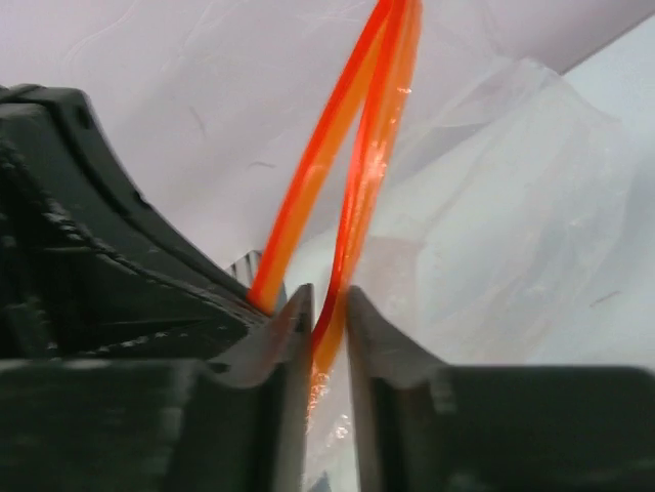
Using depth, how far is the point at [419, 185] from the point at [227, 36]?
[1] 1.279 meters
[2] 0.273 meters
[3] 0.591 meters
[2]
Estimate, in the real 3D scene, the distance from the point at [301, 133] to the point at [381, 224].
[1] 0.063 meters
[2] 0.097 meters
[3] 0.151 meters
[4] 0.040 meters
[3]
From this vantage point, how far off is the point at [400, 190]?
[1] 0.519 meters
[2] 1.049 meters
[1]
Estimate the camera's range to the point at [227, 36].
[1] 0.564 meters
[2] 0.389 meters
[2]
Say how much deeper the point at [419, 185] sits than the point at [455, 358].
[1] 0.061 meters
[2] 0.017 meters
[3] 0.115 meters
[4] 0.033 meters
[3]
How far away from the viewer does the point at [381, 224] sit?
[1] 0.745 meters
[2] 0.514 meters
[2]
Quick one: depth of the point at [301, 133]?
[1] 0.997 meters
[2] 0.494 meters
[2]
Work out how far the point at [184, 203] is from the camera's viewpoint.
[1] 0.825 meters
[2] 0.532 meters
[2]
